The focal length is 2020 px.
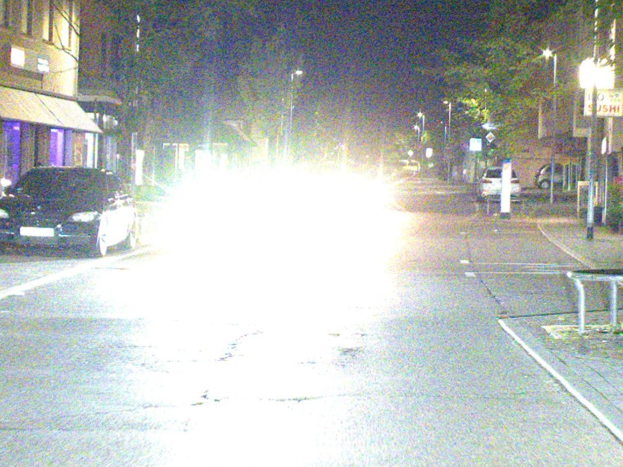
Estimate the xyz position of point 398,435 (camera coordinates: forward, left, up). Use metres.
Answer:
(12.10, -0.52, -1.20)

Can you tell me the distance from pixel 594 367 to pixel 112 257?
1763cm

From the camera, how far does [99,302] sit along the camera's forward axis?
77.1 feet

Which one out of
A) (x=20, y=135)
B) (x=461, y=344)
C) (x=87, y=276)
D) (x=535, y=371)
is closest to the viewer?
(x=535, y=371)

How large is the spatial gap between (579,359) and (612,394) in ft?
7.81

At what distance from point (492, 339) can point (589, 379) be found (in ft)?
12.9

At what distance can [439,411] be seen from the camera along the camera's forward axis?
13.4 metres

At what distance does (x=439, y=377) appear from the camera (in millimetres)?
15701

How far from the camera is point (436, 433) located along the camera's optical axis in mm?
12368

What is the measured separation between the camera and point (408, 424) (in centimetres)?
1251

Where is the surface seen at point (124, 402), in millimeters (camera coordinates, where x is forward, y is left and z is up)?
(13778, 1263, -1137)

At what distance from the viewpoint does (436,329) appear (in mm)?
20248

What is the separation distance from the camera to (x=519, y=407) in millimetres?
13622

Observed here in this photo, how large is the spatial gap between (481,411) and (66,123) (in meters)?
36.5

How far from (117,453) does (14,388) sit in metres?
3.33

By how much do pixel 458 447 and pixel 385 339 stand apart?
7331 mm

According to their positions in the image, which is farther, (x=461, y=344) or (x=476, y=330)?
(x=476, y=330)

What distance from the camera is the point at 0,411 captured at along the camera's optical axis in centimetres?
1297

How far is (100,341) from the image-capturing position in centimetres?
1824

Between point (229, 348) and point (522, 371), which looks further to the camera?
point (229, 348)

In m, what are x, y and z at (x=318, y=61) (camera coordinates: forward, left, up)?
(64.00, -0.21, 5.41)

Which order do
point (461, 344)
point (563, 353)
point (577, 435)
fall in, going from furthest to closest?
point (461, 344), point (563, 353), point (577, 435)

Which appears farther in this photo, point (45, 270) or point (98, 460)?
point (45, 270)
